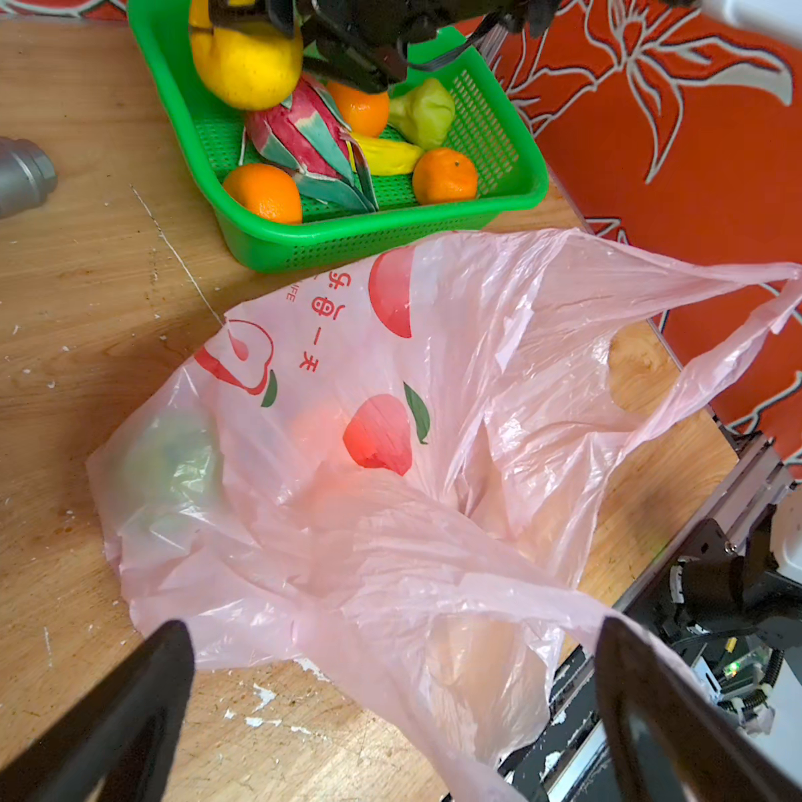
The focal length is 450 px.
Moving the greenish fruit near <172, 458> toward the dragon fruit near <307, 139>: is that a move to the left or to the right in this view?
right

Assuming the dragon fruit near <307, 139> stays put, should the greenish fruit near <172, 458> be carried down or up in the picture to reach it?
up

would the dragon fruit near <307, 139> travel farther from the camera or closer to it on its way to the greenish fruit near <172, 458>?
closer

